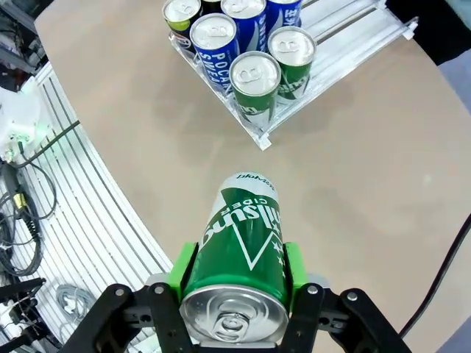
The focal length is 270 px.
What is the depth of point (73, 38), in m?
0.444
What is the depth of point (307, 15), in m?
0.389
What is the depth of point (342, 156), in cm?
37.5
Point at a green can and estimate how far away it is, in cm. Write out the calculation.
Position in the image: (255, 73)
Edges: (232, 84), (277, 93)
Size in pixels = sqrt((277 - 232)**2 + (93 - 84)**2) = 46 px
Physical size ~ 4.7 cm
Depth = focal length * physical size / size in pixels = 270 * 4.7 / 46 = 27.6 cm
